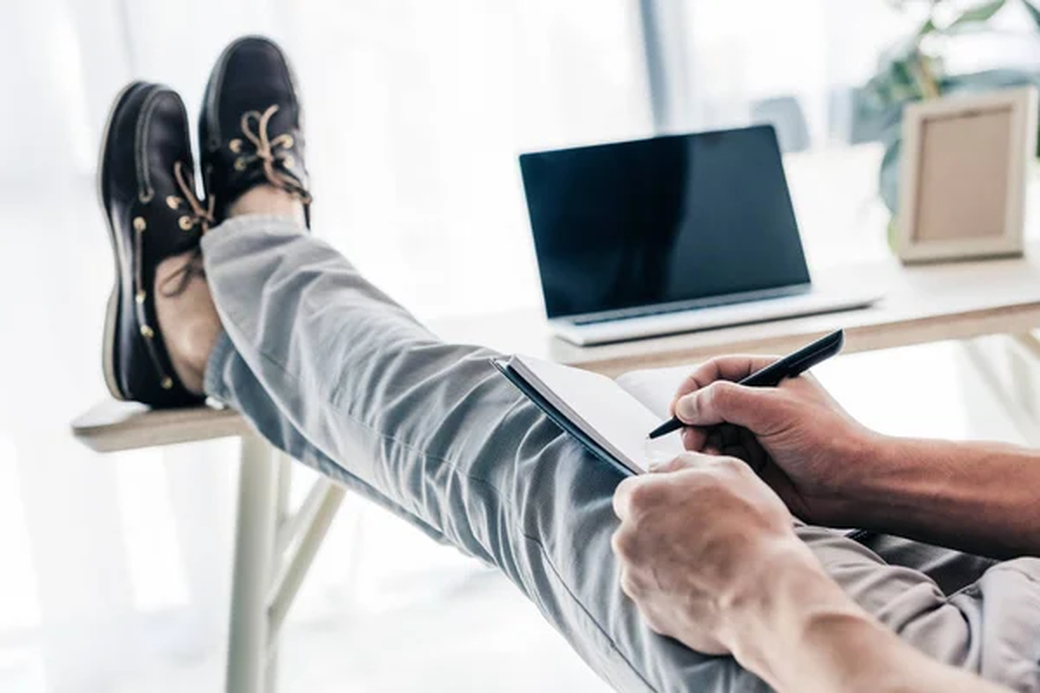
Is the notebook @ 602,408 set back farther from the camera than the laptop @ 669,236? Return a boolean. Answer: false
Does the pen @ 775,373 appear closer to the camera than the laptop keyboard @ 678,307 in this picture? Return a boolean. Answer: true
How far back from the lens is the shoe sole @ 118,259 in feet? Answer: Somewhere near 5.5 feet.
